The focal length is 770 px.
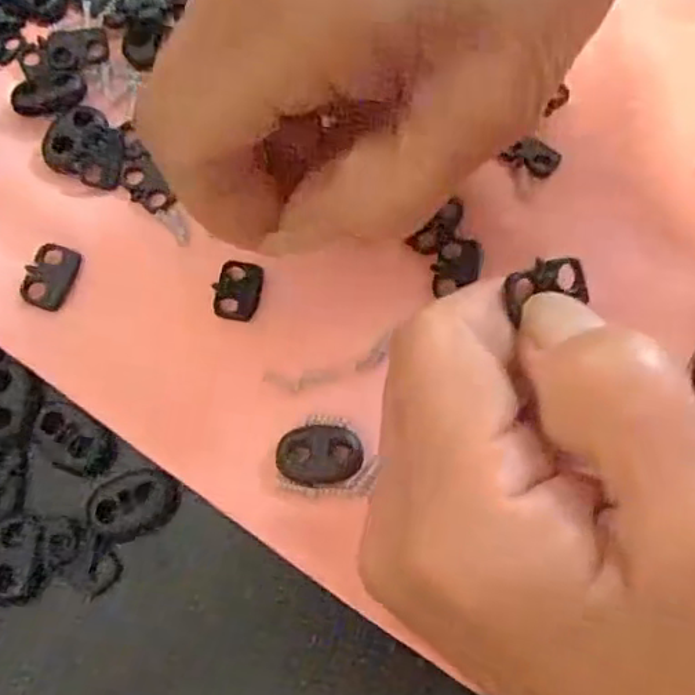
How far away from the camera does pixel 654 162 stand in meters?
0.23

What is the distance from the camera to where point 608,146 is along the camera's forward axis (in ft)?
0.74

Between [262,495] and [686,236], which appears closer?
[262,495]

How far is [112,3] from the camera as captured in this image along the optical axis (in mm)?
236

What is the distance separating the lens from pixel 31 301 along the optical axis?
0.21 m

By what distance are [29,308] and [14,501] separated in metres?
0.05

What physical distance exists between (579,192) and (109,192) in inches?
5.32

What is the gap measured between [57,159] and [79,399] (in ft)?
0.24

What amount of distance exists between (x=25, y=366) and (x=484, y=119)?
0.14m

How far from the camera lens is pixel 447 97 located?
15.0 centimetres

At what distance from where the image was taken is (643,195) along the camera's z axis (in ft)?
0.73

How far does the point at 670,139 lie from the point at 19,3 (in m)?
0.20

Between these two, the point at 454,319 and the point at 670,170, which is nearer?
the point at 454,319

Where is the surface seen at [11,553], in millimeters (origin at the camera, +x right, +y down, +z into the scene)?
(-85, 52, 195)

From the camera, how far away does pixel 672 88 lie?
0.23 metres

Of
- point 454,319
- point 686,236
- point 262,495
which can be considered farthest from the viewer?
point 686,236

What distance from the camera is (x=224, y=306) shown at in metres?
0.21

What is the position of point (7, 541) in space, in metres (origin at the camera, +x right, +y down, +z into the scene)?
(-0.086, 0.049, 0.195)

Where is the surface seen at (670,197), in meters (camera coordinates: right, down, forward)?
(0.093, -0.043, 0.222)

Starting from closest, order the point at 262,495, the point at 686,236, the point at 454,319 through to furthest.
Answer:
the point at 454,319, the point at 262,495, the point at 686,236

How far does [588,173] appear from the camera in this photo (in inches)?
8.78

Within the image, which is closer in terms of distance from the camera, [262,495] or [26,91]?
[262,495]

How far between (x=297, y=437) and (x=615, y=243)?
10.3cm
